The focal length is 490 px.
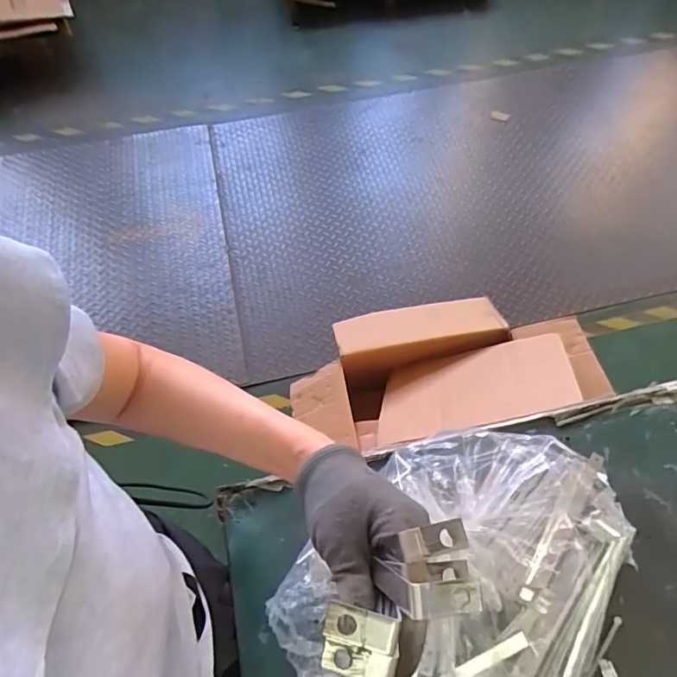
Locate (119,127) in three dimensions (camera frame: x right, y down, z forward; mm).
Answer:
(-1027, -990, 2292)

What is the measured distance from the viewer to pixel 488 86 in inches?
94.75

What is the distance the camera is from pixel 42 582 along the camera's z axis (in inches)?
8.82

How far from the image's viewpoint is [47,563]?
0.225 metres

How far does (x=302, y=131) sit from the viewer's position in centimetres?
214.7

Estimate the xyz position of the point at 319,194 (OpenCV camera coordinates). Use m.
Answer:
(-0.075, -0.584, 1.986)

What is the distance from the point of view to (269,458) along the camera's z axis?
358 millimetres

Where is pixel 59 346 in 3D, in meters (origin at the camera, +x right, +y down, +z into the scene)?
(-0.150, 0.004, 0.263)

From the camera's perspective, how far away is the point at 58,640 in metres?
0.226

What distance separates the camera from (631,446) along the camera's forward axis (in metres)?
0.681

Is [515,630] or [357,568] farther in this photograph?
[515,630]

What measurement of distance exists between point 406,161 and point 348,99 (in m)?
0.444

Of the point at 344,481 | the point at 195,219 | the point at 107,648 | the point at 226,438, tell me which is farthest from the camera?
the point at 195,219

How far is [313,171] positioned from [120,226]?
812 millimetres

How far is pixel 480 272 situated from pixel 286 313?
0.750m

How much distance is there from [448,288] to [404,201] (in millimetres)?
432

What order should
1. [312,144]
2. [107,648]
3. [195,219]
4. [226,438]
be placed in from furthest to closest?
1. [312,144]
2. [195,219]
3. [226,438]
4. [107,648]

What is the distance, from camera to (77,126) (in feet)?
7.394

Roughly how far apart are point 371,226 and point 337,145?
54.1cm

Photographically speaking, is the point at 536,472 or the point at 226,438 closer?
the point at 226,438

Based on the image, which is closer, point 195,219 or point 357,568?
point 357,568

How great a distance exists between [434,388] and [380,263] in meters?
0.674

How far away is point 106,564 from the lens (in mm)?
247
